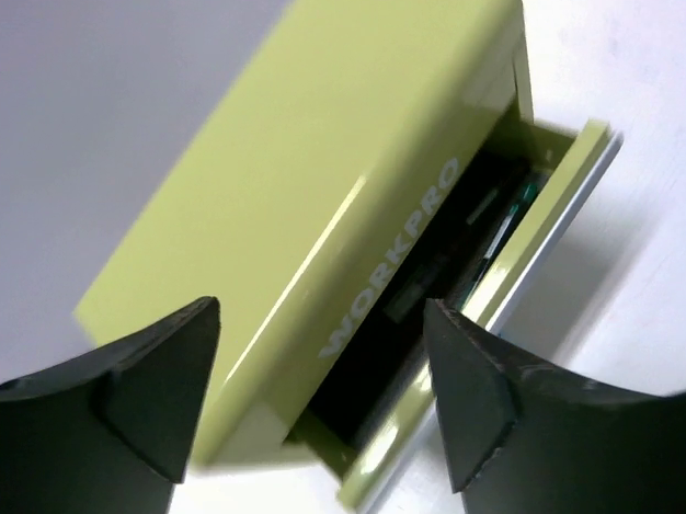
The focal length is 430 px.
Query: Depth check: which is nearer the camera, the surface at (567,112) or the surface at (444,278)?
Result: The surface at (444,278) is closest.
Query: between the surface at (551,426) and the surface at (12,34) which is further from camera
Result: Farther: the surface at (12,34)
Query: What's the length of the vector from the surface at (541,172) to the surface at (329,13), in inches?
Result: My estimate is 6.6 in.
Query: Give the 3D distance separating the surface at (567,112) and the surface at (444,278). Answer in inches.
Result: It's about 8.7 in.
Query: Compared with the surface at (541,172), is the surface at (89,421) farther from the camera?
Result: No.
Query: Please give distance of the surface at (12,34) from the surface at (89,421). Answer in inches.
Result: Straight line: 15.2 in.
